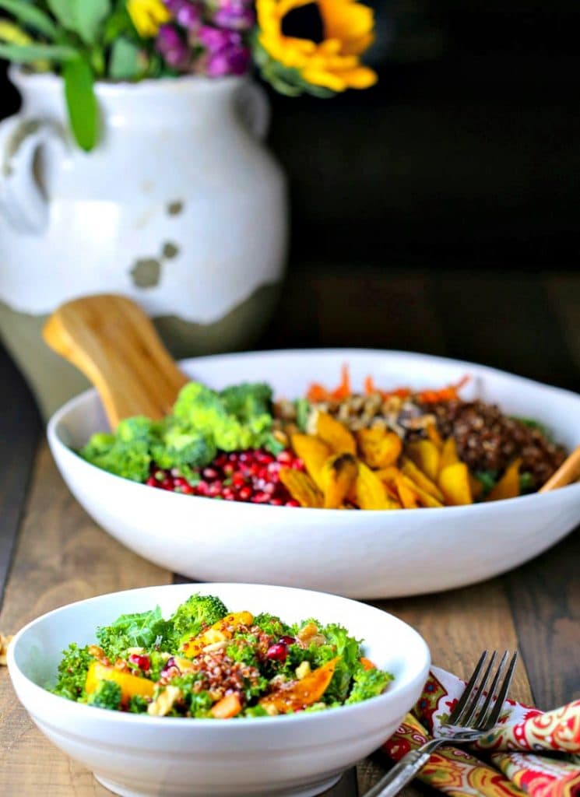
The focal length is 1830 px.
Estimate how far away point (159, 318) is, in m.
1.210
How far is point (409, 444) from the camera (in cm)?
106.0
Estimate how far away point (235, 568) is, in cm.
98.0
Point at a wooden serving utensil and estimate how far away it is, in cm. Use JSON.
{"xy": [117, 355], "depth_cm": 115.8}
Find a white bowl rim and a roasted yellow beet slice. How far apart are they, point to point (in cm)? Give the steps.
White bowl rim: pixel (211, 722), depth ≈ 75.9 cm
Roasted yellow beet slice: pixel (300, 690), depth ≈ 80.1 cm
Offset in the image plane ≈ 3.8 cm
Depth offset = 80.1 − 75.9 = 4.2 cm
Total distance = √(offset in the image plane² + depth offset²) = √(3.8² + 4.2²) = 5.7 cm
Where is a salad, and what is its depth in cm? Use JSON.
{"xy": [334, 446], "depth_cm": 103.2}
